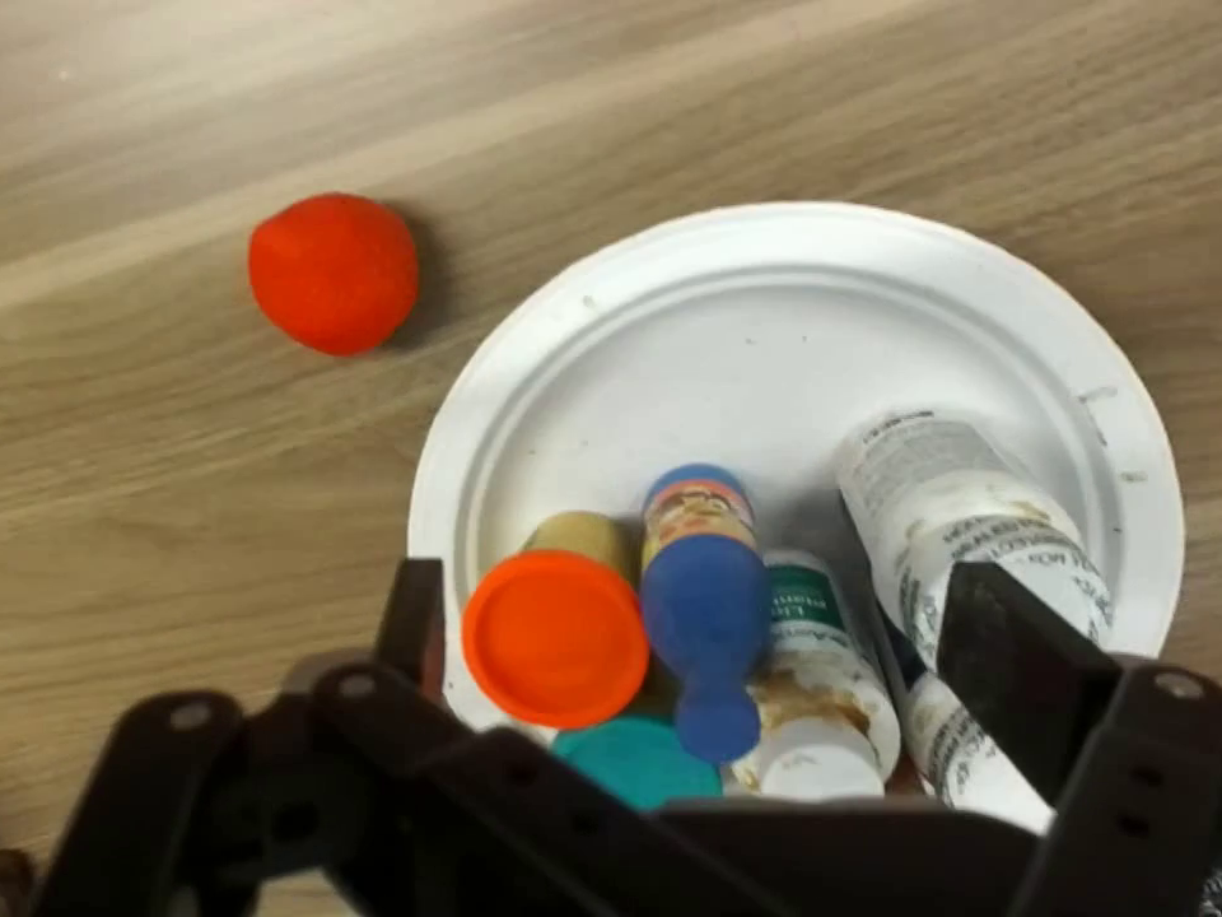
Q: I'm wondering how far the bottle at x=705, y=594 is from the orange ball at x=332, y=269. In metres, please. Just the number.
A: 0.122
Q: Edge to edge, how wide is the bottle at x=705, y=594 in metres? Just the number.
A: 0.029
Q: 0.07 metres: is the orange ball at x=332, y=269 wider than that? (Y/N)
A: N
